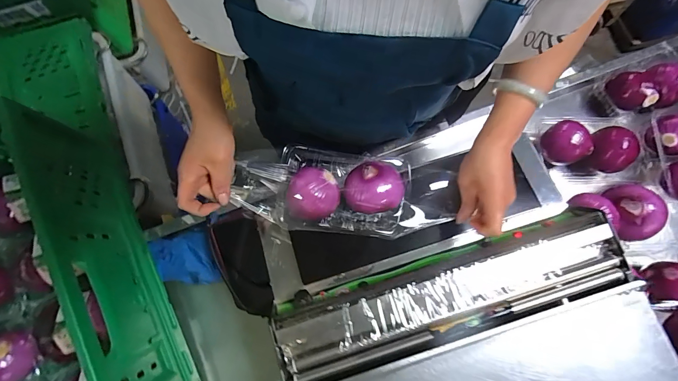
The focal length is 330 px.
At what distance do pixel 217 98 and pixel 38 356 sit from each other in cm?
45.5

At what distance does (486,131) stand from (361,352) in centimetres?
31.4

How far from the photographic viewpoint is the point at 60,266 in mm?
376

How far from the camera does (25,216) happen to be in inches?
18.14

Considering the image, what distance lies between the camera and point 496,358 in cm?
39.2

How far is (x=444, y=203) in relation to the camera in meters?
0.47

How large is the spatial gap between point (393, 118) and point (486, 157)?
4.87 inches

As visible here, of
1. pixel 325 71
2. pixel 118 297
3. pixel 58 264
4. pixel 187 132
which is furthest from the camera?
pixel 187 132

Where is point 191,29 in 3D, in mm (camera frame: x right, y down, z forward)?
(-143, -156, 324)

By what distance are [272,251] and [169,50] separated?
293mm

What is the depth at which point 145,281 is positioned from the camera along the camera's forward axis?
51.0 cm

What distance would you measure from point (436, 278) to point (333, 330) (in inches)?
5.75

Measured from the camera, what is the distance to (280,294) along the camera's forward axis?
0.47 m

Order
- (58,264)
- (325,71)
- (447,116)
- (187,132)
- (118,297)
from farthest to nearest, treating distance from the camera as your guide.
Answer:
(187,132), (447,116), (118,297), (58,264), (325,71)

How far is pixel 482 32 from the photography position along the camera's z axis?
255 mm

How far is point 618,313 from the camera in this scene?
1.320 ft

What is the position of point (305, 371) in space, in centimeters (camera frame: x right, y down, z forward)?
(-4.1, 21.9, 40.4)

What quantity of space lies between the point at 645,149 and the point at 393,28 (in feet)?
1.85

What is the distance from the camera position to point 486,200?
40.6cm

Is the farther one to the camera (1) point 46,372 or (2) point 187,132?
(2) point 187,132

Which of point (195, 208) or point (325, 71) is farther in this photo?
point (195, 208)

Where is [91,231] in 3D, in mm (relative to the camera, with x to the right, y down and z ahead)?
(-340, 56, 459)
